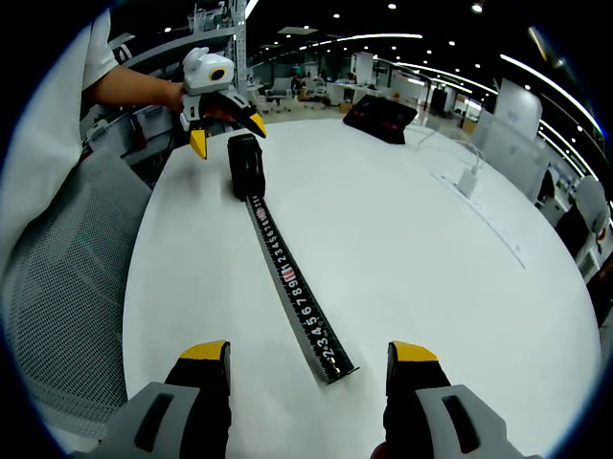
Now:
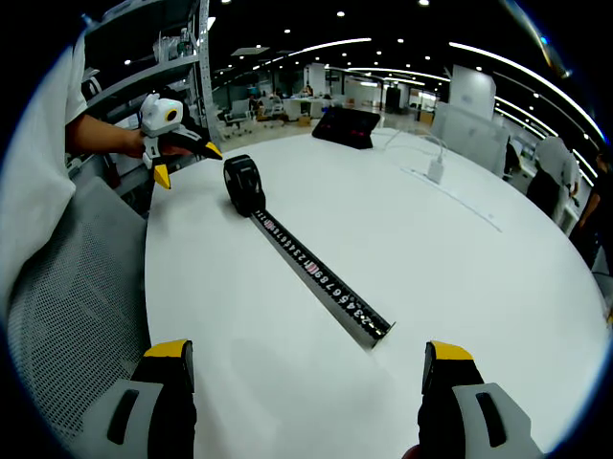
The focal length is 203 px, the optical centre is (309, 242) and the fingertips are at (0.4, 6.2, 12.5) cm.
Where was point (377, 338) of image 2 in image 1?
[334, 377]
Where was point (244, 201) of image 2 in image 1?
[241, 184]
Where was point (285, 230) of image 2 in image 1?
[274, 224]
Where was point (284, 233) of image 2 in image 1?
[272, 227]
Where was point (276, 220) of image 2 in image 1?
[268, 210]
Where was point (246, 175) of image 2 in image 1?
[247, 156]
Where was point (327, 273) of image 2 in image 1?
[302, 284]
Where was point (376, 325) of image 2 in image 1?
[339, 362]
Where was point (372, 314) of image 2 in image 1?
[337, 347]
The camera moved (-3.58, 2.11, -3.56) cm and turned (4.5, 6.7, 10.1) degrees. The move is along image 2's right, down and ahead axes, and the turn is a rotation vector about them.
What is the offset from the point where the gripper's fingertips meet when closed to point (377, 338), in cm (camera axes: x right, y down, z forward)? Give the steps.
In image 1: (334, 377)
Lens distortion: too large to triangulate
Depth by eye ≈ 14.9 cm
Right of the camera ≈ 5.7 cm
Down from the camera ≈ 8.0 cm
From the fingertips = (right, down, depth) - fingertips = (5.7, 8.0, 14.9) - (0.4, 6.2, 12.5) = (5.3, 1.8, 2.4) cm
Between the fingers? no
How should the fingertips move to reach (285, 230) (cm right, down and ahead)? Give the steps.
In image 1: (274, 224)
Lens distortion: small
With the camera's turn undone = (274, 224) rotated by (-4.5, -6.7, -10.1) degrees = (248, 248)
Parallax in x = 248 - 285 = -37 px
Pixels from centre = 248 - 309 = -61 px
Depth = (focal length × move right - pixels from centre × move ahead) / parallax = (203 × (-3.58) - (-61) × (-3.56)) / (-37) = (-726.74 - 217.16) / (-37) = -943.9 / (-37) = 25.5 cm
Right of the camera = (x - centre x) × depth / focal length = (285 - 309) × 25.5 / 203 = -3.0 cm
Down from the camera = (y - centre y) × depth / focal length = (230 - 242) × 25.5 / 203 = -1.5 cm
From the fingertips = (right, down, depth) - fingertips = (-3.0, -1.5, 25.5) - (0.4, 6.2, 12.5) = (-3.4, -7.7, 13.0) cm
Between the fingers? no
